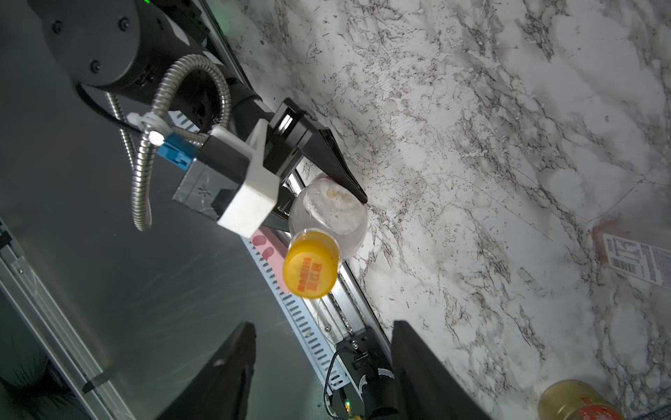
**Find the distance between the orange-yellow cap located at (313, 254) and the camera. (Unit: inches) Answer in JSON.**
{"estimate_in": 4.5}

**In the real world, how wide is the orange-yellow cap located at (313, 254) in inches? Answer in JSON.**
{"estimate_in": 1.0}

**From where this photo was taken, how far away is the bottle located at (327, 215) in inches? Answer in JSON.**
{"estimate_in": 6.9}

